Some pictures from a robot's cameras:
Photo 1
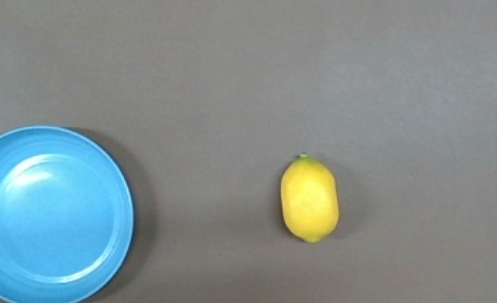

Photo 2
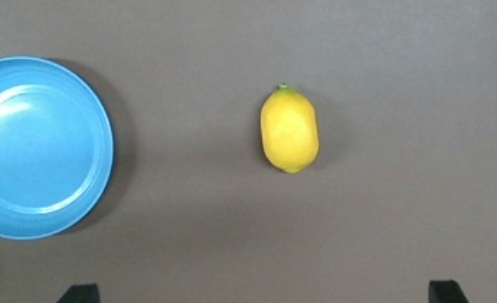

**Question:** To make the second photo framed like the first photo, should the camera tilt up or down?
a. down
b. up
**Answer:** b

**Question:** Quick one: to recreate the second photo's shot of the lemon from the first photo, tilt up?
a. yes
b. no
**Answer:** b

